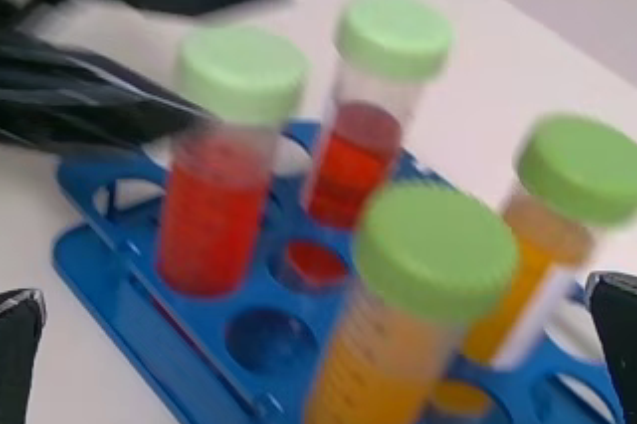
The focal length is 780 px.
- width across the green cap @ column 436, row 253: 31 mm
